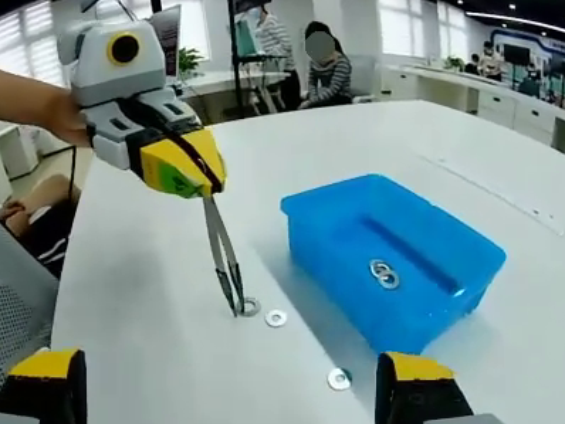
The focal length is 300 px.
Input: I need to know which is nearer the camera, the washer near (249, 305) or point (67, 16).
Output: the washer near (249, 305)
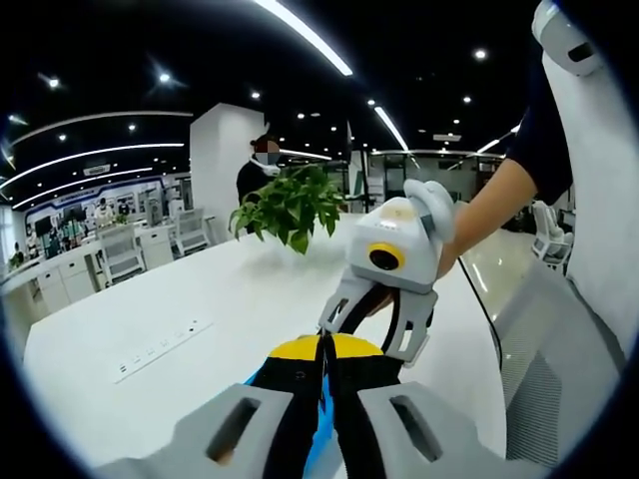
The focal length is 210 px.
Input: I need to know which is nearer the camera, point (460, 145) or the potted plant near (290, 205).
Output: the potted plant near (290, 205)
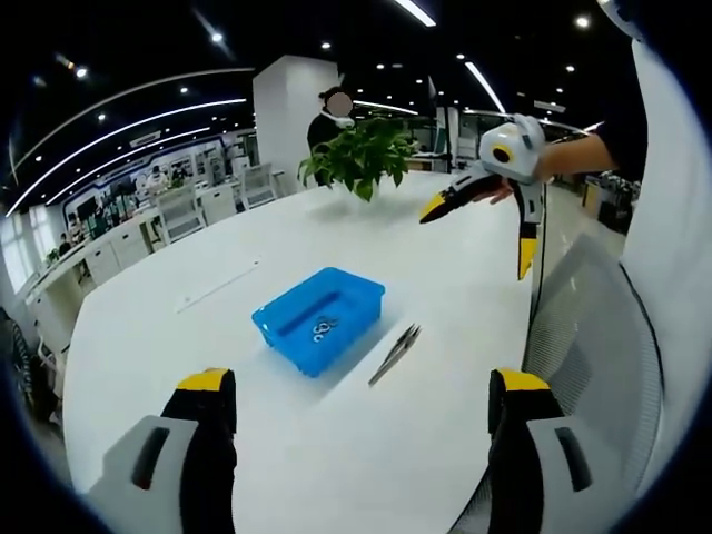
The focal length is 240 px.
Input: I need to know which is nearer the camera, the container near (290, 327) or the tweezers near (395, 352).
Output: the tweezers
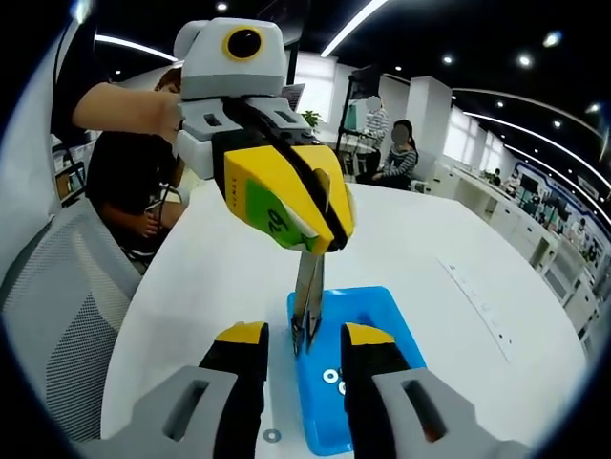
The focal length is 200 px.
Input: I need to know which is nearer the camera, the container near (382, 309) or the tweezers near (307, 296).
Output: the tweezers
